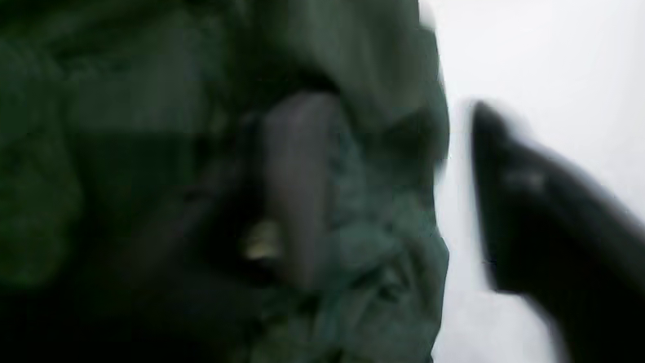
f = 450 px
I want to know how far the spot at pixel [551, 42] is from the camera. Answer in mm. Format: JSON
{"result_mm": 287}
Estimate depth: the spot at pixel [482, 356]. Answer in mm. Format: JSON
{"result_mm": 357}
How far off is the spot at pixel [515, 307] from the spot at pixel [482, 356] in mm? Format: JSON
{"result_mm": 49}
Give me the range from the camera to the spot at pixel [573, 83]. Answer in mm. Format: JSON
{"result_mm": 302}
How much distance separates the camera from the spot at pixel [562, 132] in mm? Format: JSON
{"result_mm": 312}
